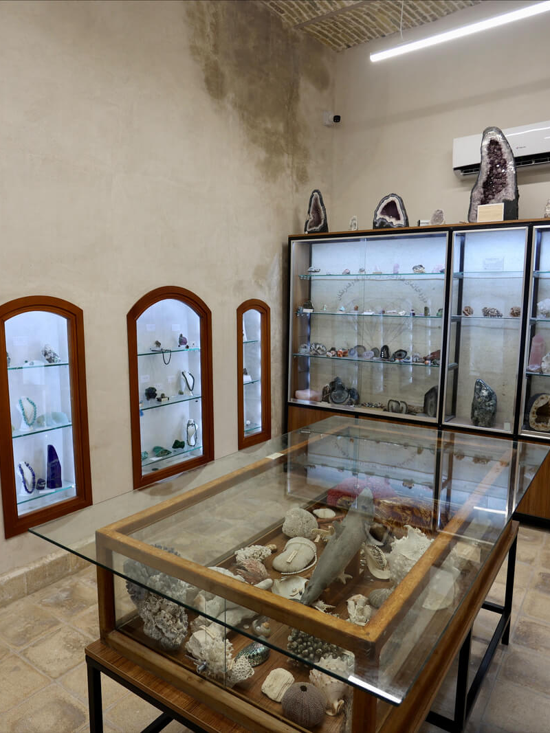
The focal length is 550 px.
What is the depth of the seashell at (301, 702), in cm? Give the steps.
Edges: (307, 682), (307, 729)
Real span ≈ 12.4 cm
Apparent span = 729 − 682 = 47 px
Depth = focal length × real span / apparent span = 550 × 12.4 / 47 = 145.1 cm
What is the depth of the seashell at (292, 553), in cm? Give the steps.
Edges: (273, 559), (315, 559)
Real span ≈ 14.1 cm
Apparent span = 315 − 273 = 42 px
Depth = focal length × real span / apparent span = 550 × 14.1 / 42 = 184.6 cm
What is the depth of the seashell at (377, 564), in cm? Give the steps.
Edges: (375, 545), (375, 578)
Real span ≈ 10.8 cm
Apparent span = 578 − 545 = 33 px
Depth = focal length × real span / apparent span = 550 × 10.8 / 33 = 180.0 cm
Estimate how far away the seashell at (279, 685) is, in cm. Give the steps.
Edges: (287, 670), (267, 697)
Real span ≈ 9.3 cm
Apparent span = √((287 − 267)² + (697 − 670)²) = 34 px
Depth = focal length × real span / apparent span = 550 × 9.3 / 34 = 150.4 cm
